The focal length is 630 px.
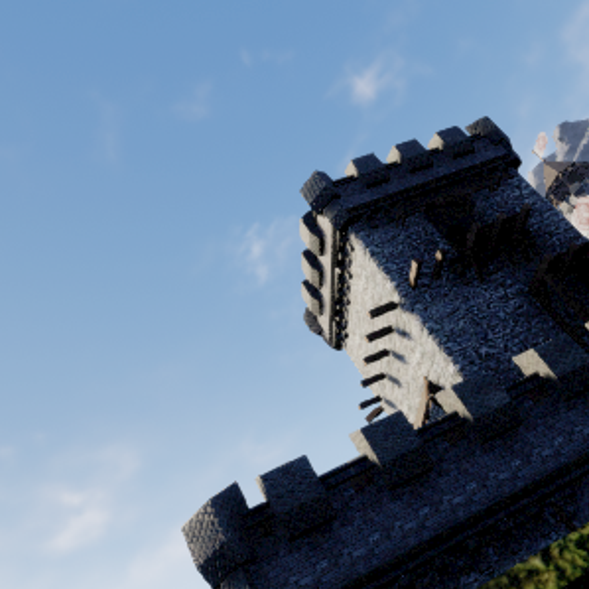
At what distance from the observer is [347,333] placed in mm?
35673

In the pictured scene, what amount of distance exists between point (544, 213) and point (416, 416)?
11.7 metres

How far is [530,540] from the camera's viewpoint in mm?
15818

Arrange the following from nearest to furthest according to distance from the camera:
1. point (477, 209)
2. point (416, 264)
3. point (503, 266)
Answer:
1. point (416, 264)
2. point (503, 266)
3. point (477, 209)

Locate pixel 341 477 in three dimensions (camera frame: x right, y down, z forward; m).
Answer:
(1.29, 4.96, 16.61)

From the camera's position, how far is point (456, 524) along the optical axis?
51.4 ft

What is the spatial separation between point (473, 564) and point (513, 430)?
395 cm

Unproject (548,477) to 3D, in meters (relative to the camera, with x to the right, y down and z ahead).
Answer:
(6.93, 5.01, 16.44)

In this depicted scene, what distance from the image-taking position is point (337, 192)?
30.8 metres

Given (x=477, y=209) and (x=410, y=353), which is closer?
(x=410, y=353)

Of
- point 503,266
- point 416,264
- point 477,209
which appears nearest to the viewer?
point 416,264

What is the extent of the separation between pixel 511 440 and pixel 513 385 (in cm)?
188

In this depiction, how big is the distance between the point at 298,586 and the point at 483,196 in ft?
73.3

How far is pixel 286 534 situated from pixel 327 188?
61.6ft

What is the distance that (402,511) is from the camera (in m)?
16.0

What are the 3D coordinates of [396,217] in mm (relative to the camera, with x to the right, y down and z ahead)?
(4839, -3505, 29467)

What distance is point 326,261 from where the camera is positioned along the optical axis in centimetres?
3325

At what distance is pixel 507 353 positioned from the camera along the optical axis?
25.2m

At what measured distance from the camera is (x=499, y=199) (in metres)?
31.1

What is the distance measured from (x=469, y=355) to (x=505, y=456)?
28.2ft

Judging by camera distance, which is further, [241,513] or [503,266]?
[503,266]

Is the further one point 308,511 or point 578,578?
point 308,511

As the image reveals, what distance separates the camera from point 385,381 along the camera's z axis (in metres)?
32.7
